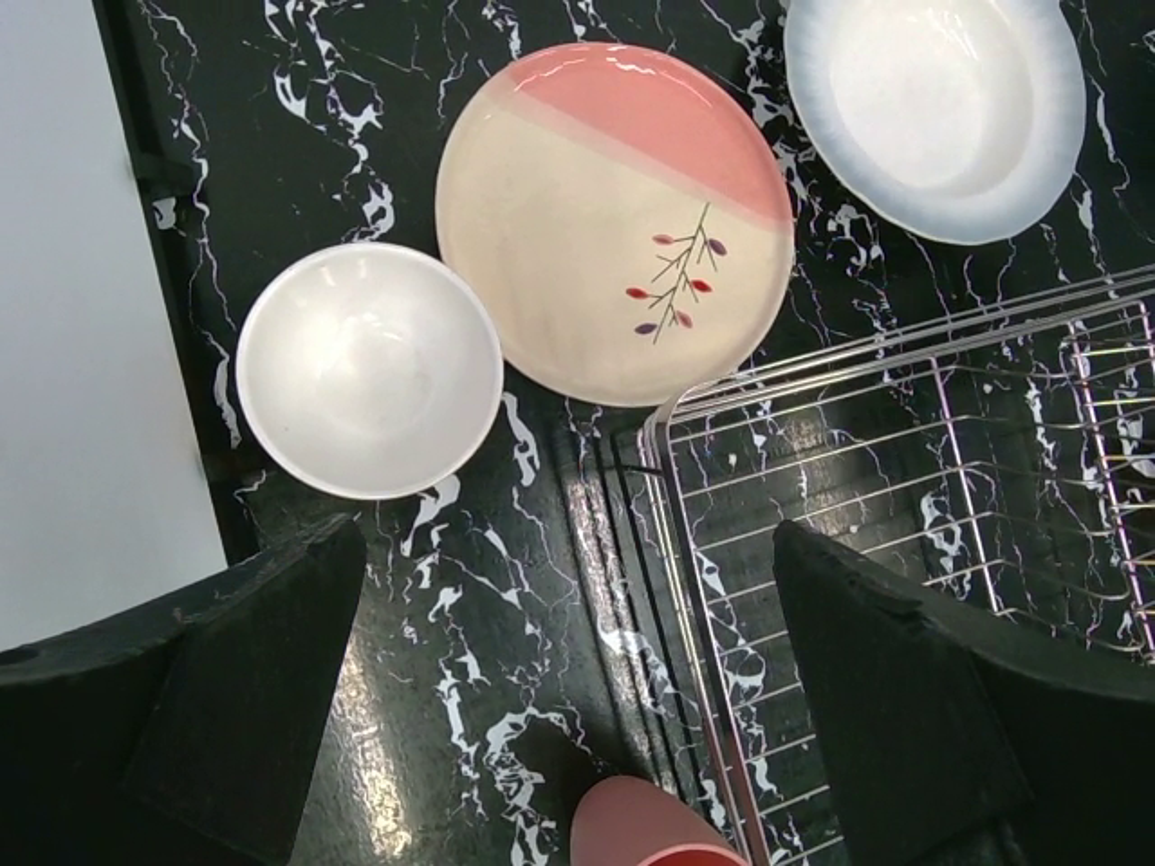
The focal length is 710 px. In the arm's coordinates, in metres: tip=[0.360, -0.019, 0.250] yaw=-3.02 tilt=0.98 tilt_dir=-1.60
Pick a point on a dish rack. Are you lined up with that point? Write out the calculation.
Dish rack: pixel (971, 450)
Spot straight below the gripper: (477, 515)
Error right in the picture ≈ 0.318 m
Error up in the picture ≈ 0.047 m
Picture right, in the arm's axes = (cos(yaw), sin(yaw)) = (cos(-3.02), sin(-3.02)) = (-0.993, -0.121)
Picture up, in the arm's axes = (-sin(yaw), cos(yaw)) = (0.121, -0.993)
Move = error right × picture right + error up × picture up = 0.318 × (-0.993, -0.121) + 0.047 × (0.121, -0.993) = (-0.310, -0.085) m
Goal = tip + move = (0.360, -0.019) + (-0.310, -0.085) = (0.050, -0.104) m
Distance to move = √((-0.310)² + (-0.085)²) = 0.321 m
Lined up (within 0.02 m)? 0.321 ≥ 0.02, so no
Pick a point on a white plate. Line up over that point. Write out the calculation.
White plate: pixel (944, 107)
Spot straight below the gripper: (477, 515)
Error right in the picture ≈ 0.290 m
Error up in the picture ≈ 0.267 m
Picture right, in the arm's axes = (cos(yaw), sin(yaw)) = (cos(-3.02), sin(-3.02)) = (-0.993, -0.121)
Picture up, in the arm's axes = (-sin(yaw), cos(yaw)) = (0.121, -0.993)
Move = error right × picture right + error up × picture up = 0.290 × (-0.993, -0.121) + 0.267 × (0.121, -0.993) = (-0.256, -0.300) m
Goal = tip + move = (0.360, -0.019) + (-0.256, -0.300) = (0.104, -0.319) m
Distance to move = √((-0.256)² + (-0.300)²) = 0.394 m
Lined up before the move (within 0.02 m)? 0.394 ≥ 0.02, so no
